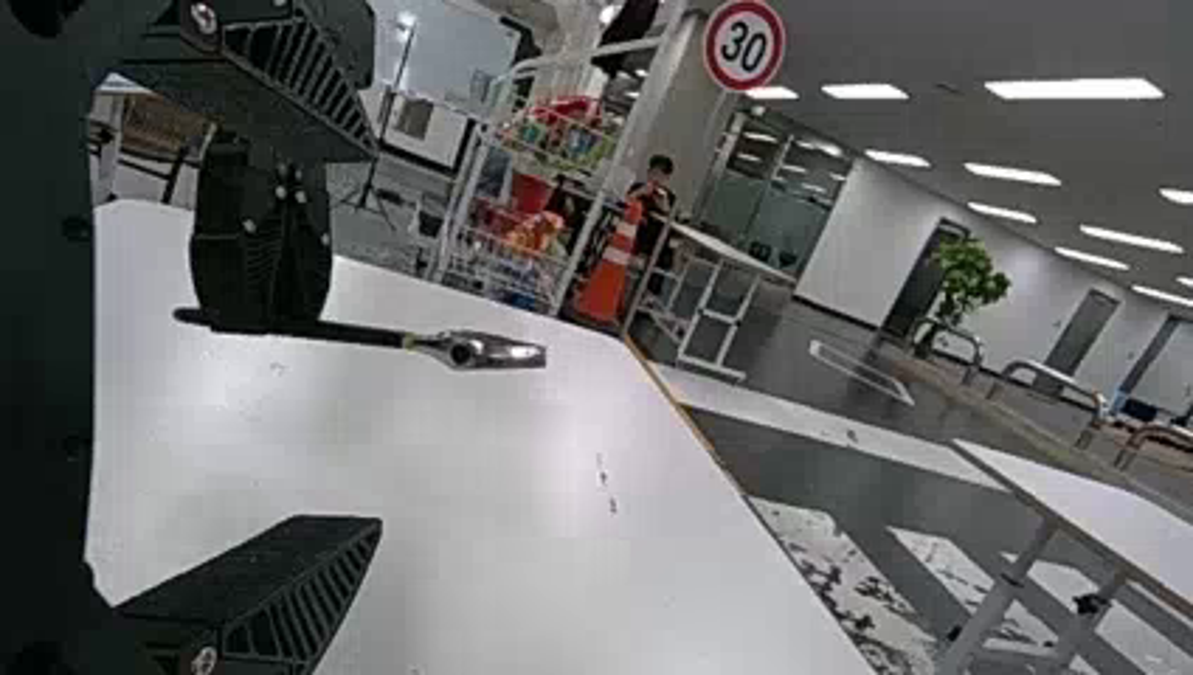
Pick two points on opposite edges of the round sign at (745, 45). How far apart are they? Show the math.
Physical size ≈ 41.0 cm
Opposite edges: (704, 45), (783, 45)
Apparent size = 783 − 704 = 79 px
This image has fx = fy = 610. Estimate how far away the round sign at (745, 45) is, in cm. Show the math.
Distance = focal length × physical size / apparent size = 610 × 41.0 / 79 = 316.6 cm
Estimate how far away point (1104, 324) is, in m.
6.53
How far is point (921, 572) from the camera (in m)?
2.27
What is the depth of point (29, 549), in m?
0.09
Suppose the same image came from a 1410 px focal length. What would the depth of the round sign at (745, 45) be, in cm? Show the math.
Distance = focal length × physical size / apparent size = 1410 × 41.0 / 79 = 731.8 cm
